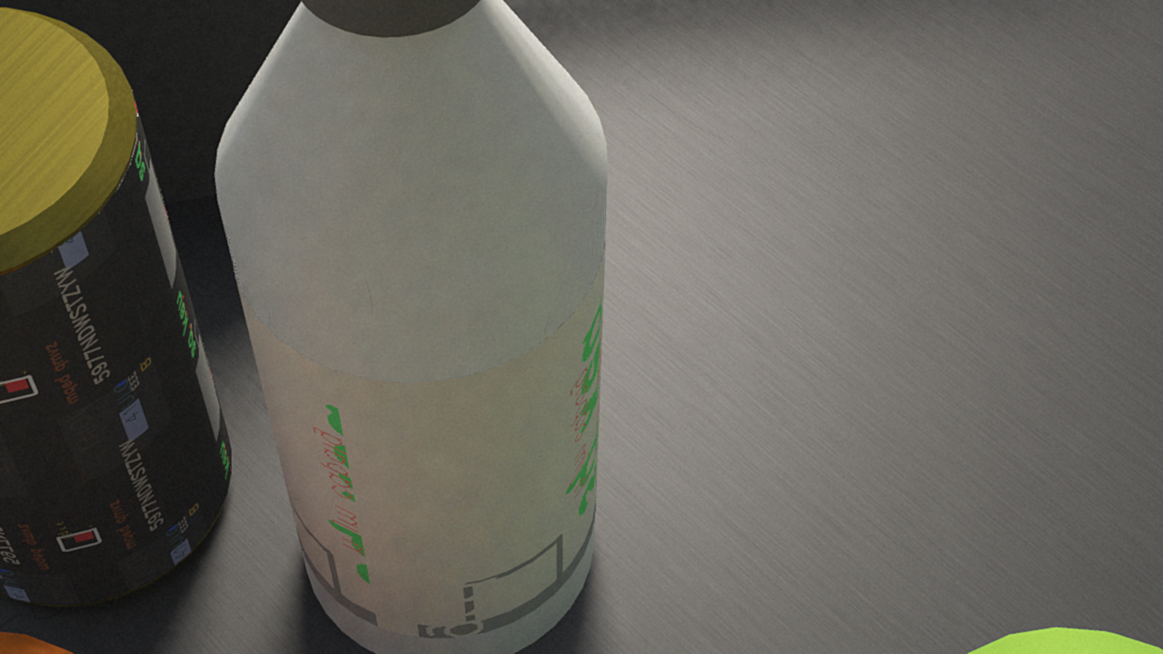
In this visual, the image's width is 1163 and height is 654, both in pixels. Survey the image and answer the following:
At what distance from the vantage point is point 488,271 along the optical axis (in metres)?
0.275

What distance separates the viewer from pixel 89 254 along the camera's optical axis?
11.98 inches

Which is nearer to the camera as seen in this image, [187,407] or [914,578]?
[187,407]

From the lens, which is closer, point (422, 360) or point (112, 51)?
point (422, 360)

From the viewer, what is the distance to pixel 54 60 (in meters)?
0.315

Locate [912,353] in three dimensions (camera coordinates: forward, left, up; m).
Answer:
(0.429, -0.080, -0.007)

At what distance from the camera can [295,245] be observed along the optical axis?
0.902 feet

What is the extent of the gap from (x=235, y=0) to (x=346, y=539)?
0.138 meters

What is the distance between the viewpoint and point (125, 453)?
13.69 inches

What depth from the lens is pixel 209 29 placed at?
41.0 cm

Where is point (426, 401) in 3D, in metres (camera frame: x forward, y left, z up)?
(0.295, 0.026, -0.013)

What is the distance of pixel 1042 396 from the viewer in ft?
1.386

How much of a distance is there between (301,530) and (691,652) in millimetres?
88

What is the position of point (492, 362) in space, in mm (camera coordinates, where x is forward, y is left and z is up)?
(291, 15, -6)

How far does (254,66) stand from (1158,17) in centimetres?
25.3

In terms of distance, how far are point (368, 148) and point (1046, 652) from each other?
5.98 inches

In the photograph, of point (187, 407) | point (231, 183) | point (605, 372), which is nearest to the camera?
point (231, 183)

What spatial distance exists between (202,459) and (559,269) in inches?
4.97

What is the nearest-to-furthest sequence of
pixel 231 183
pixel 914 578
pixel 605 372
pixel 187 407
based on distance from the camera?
pixel 231 183
pixel 187 407
pixel 914 578
pixel 605 372

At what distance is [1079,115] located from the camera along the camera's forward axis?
476mm

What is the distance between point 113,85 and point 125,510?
0.307 feet

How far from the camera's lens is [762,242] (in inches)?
17.68
